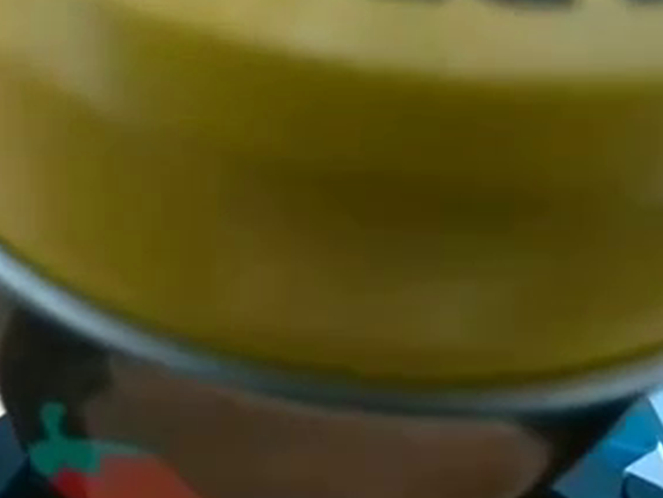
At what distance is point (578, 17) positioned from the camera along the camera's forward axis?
0.04 m

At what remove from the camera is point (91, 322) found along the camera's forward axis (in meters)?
0.04

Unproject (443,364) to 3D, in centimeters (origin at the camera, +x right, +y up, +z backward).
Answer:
(0.6, -0.7, -4.7)

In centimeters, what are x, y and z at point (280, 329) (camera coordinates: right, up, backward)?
(-0.3, -0.5, -4.4)

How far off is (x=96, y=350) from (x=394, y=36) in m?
0.03

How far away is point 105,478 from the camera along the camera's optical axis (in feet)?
0.19

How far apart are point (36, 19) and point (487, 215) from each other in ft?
0.08

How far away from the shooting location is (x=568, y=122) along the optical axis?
1.55 inches

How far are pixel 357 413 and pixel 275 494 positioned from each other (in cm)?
1.2

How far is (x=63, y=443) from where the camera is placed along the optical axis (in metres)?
0.06

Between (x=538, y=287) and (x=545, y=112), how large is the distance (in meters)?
0.01

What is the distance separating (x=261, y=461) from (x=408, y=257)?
0.062 feet

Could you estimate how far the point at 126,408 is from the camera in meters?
0.05

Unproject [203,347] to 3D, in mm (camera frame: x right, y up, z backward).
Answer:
(-8, -6, -45)

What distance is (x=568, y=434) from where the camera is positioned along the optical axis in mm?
52

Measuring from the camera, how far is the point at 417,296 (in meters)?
0.04

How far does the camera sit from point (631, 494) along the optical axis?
76 millimetres

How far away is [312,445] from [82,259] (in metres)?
0.02
